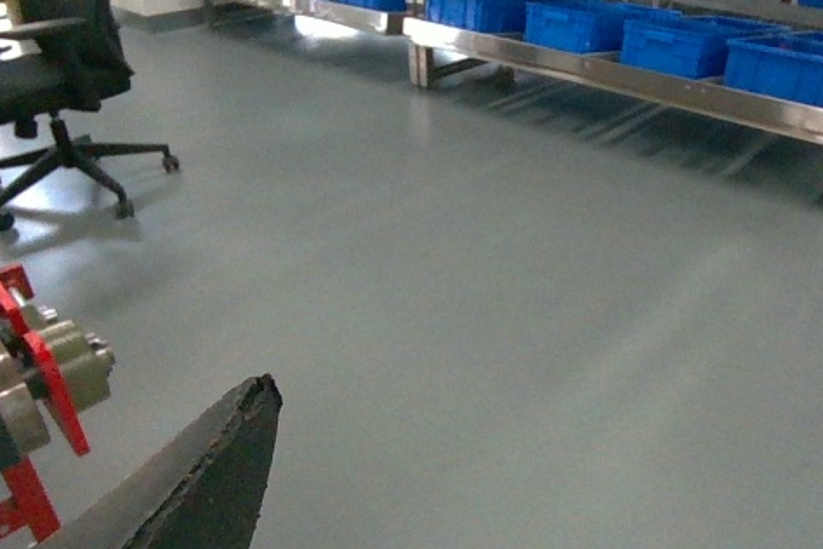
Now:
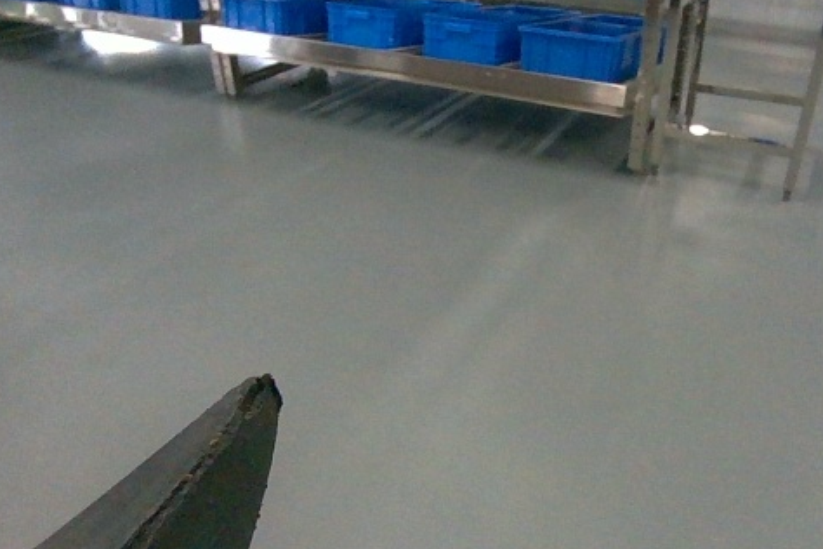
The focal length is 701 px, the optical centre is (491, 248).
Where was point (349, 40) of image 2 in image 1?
[545, 42]
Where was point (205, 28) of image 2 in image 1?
[408, 21]
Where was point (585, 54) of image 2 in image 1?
[799, 75]
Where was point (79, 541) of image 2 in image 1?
on the gripper
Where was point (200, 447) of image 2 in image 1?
on the gripper
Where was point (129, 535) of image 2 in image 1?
on the gripper
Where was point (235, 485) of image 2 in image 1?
on the gripper
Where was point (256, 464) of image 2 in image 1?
on the gripper
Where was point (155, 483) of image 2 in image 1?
on the gripper
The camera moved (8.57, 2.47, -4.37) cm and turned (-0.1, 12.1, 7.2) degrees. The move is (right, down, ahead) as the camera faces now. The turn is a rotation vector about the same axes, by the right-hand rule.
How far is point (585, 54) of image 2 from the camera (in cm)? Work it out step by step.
Same point in image 1: (799, 75)
Lens distortion: small
With the camera's turn undone = (799, 75) rotated by (0.1, -12.1, -7.2) degrees = (614, 59)
Parallax in x = 614 - 585 = 29 px
Pixels from centre = 614 - 491 = 123 px
Depth = (focal length · move right - pixels from centre · move ahead) / parallax = (701 · 8.57 - 123 · (-4.37)) / 29 = (6007.57 - (-537.51)) / 29 = 6545.08 / 29 = 225.7 cm
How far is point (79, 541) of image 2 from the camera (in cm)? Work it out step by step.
Same point in image 1: it moves with the camera, so can't triangulate
Estimated depth ≈ 6.9 cm
